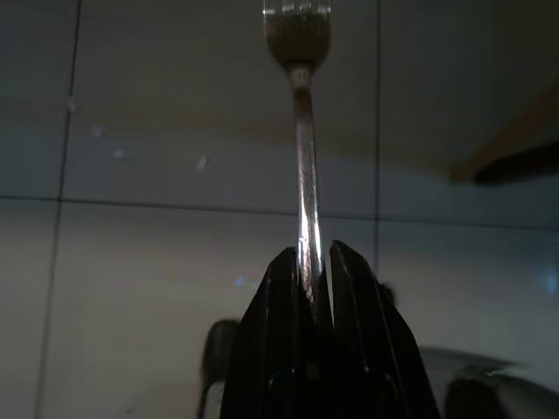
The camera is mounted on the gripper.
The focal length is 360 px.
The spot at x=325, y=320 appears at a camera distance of 86 mm.
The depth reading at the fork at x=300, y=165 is 112 mm.
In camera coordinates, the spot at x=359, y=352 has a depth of 68 mm.
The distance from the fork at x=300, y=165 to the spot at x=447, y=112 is 823 mm.
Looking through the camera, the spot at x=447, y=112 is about 814 mm away.
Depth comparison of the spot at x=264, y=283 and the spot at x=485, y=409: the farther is the spot at x=485, y=409.
